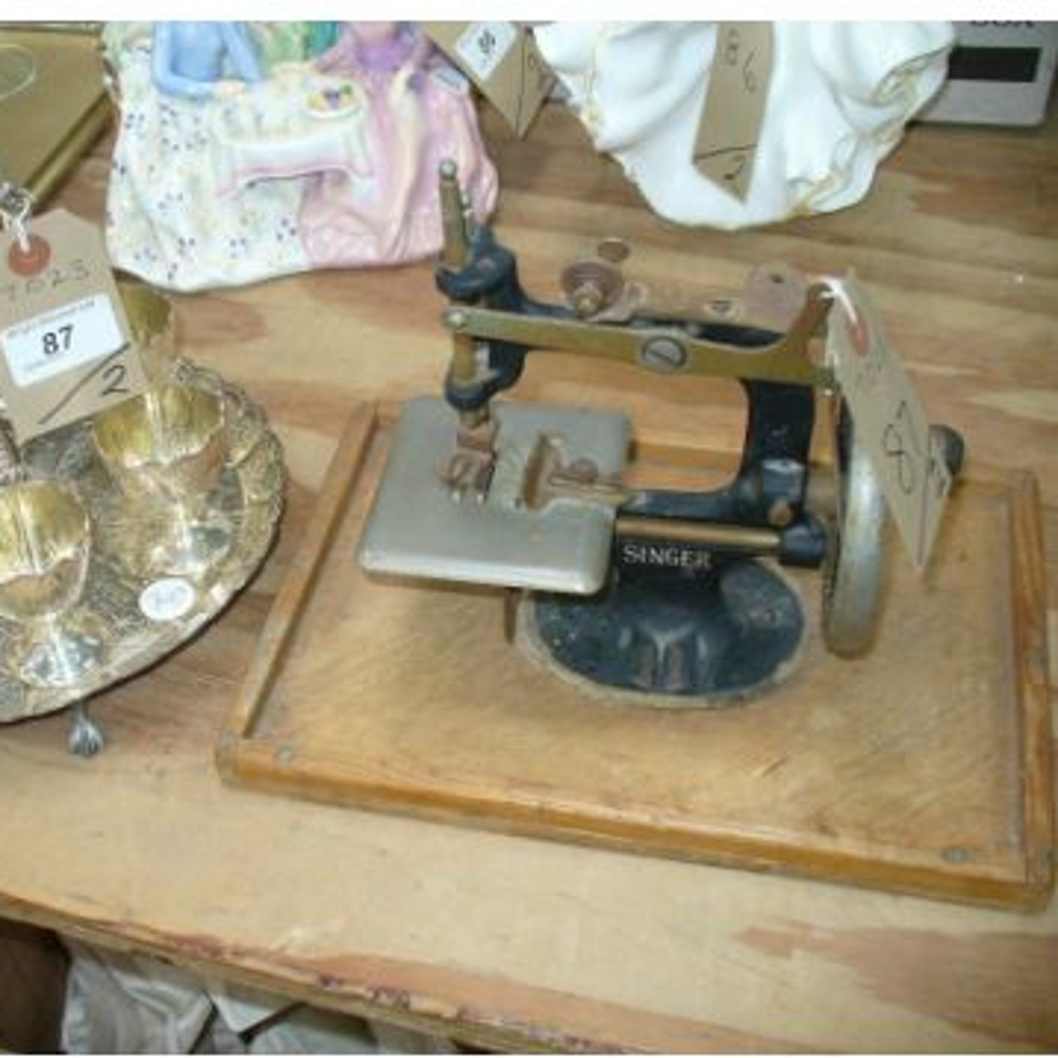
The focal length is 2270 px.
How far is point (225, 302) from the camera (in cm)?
88.3
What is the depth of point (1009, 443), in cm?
77.9
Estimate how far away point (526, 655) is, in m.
0.726
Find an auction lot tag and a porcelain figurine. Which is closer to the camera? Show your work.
Auction lot tag: pixel (888, 419), depth ≈ 61.1 cm
Porcelain figurine: pixel (800, 116), depth ≈ 84.6 cm
Comparison: 61.1 < 84.6
Closer: auction lot tag
